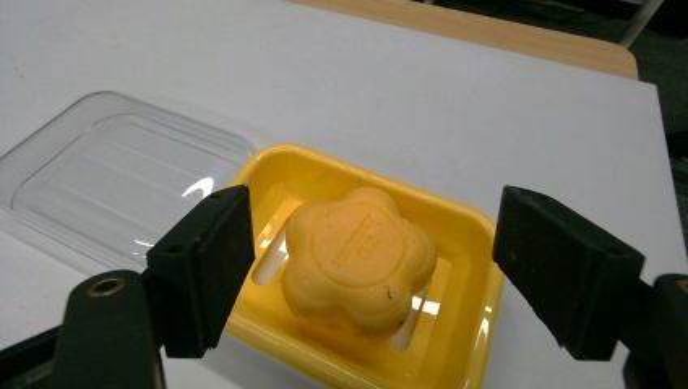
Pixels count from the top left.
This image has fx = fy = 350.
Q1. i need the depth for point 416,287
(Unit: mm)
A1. Roughly 138 mm

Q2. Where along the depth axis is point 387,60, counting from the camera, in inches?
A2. Roughly 11.3 in

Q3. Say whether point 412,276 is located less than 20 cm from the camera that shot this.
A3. Yep

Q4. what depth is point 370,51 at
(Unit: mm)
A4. Roughly 294 mm

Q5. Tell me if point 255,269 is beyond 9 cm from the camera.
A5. Yep

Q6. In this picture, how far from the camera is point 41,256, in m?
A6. Roughly 0.183 m

